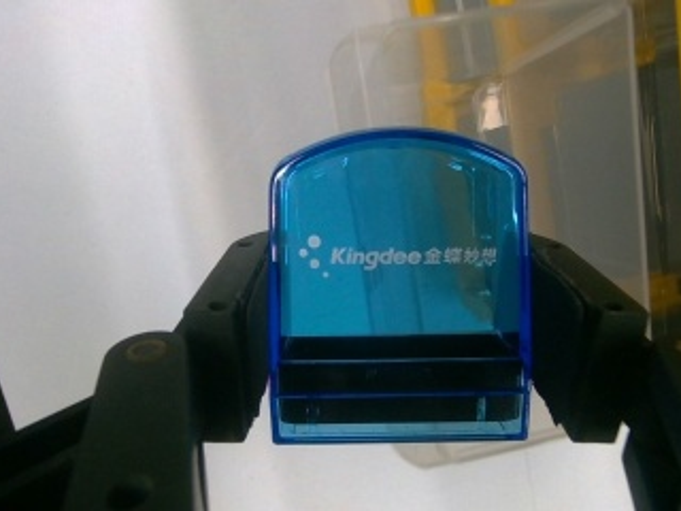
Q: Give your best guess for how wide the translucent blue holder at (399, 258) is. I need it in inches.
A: 1.9 inches.
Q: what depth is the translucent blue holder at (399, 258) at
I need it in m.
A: 0.085 meters.
